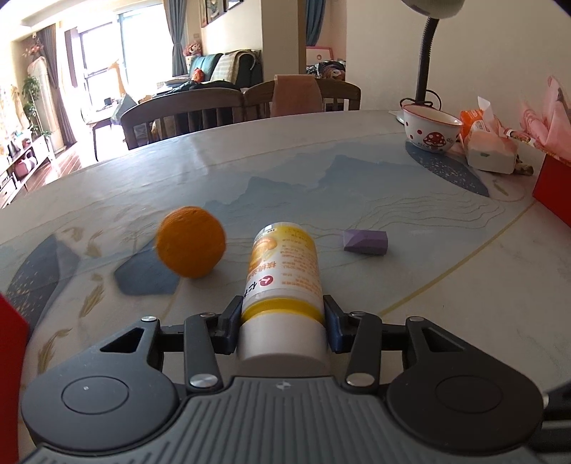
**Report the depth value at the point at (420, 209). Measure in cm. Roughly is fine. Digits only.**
27

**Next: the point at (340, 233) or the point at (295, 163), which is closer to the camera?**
point at (340, 233)

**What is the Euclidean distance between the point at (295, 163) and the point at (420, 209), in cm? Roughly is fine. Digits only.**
18

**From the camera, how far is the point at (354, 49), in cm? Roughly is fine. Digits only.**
88

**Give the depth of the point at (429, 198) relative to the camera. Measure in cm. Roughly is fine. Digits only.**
29

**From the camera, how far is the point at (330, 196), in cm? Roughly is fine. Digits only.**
29

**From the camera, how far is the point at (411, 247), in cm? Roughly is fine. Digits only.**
22

